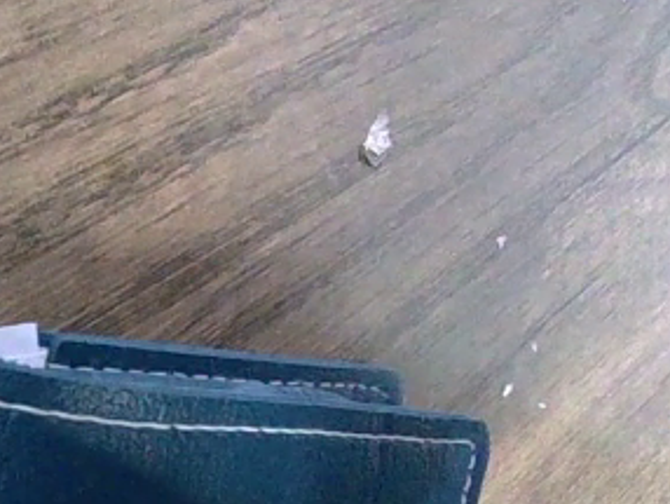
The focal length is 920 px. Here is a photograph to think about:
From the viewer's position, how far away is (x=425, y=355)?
136 mm

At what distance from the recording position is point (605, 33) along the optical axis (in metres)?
0.154

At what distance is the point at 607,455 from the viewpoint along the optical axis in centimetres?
19.3

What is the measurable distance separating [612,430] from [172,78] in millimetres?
134

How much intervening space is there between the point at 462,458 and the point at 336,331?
2.3cm

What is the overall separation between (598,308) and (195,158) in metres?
0.102

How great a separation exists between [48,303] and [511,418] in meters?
0.096

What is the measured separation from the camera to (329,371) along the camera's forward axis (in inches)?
4.46

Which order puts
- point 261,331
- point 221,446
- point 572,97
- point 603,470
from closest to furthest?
point 221,446 < point 261,331 < point 572,97 < point 603,470

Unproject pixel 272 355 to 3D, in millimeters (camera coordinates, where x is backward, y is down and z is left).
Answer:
(-107, 12, 7)

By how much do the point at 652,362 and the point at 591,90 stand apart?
0.234ft

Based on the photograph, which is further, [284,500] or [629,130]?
[629,130]

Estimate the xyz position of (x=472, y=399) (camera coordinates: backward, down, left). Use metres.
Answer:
(-0.149, 0.024, -0.022)

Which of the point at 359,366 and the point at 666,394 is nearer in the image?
the point at 359,366

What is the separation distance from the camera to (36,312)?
0.285ft

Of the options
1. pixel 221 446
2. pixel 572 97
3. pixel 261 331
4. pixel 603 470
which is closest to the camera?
pixel 221 446

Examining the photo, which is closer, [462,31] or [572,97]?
[462,31]

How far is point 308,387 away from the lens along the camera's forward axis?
109 mm

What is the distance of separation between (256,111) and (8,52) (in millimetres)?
30

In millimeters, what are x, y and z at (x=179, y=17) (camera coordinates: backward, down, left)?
(-93, -23, 16)

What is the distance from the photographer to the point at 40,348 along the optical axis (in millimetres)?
86

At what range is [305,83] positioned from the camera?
10.7 cm

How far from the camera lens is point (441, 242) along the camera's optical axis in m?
0.133
